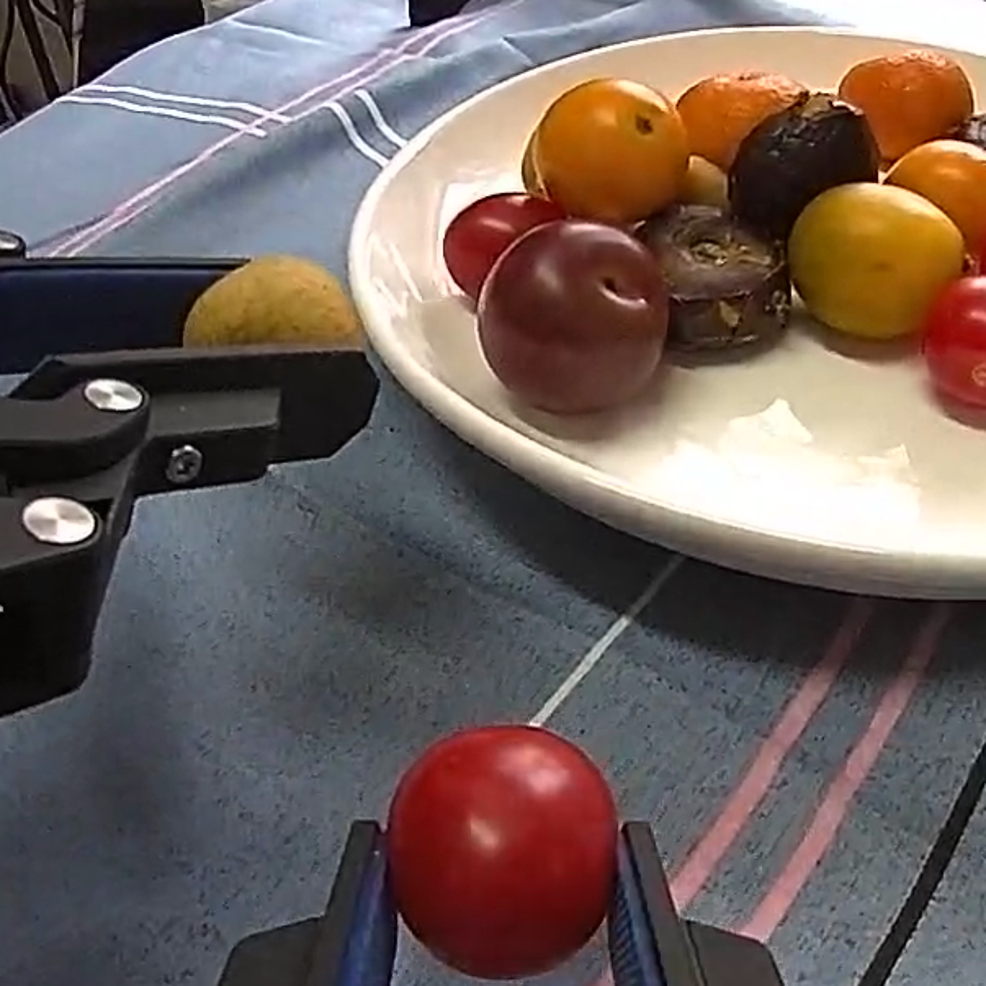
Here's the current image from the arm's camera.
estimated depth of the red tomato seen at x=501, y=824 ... 110 mm
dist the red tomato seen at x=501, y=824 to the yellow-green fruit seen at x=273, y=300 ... 85 mm
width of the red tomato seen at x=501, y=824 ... 26 mm
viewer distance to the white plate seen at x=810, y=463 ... 200 mm
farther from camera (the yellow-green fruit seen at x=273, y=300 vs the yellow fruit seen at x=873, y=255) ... the yellow fruit
